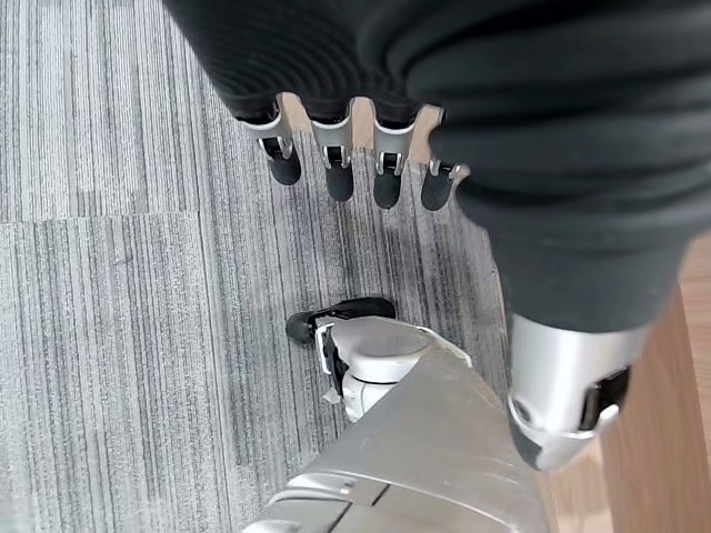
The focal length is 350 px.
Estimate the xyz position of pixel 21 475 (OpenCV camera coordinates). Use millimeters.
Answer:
(-478, 267, 480)

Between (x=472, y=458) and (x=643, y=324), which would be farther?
(x=472, y=458)

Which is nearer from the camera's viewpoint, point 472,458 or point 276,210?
point 472,458

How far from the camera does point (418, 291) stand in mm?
625

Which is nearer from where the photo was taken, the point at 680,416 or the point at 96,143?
the point at 96,143

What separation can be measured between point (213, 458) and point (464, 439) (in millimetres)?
517

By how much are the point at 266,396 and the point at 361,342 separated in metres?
0.300

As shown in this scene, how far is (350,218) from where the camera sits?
1.999ft

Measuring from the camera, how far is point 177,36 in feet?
1.890

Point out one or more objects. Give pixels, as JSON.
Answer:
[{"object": "grey carpet", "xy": [110, 277]}]

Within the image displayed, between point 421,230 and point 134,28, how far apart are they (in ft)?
1.894

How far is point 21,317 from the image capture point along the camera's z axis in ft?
1.635

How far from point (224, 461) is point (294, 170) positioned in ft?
1.693

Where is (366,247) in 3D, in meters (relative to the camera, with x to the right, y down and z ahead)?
(0.005, -0.068, 0.611)

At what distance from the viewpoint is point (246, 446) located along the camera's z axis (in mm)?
545

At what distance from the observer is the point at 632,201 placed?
1.95 inches

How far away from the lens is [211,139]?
0.573 metres

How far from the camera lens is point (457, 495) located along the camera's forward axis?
11.0 cm
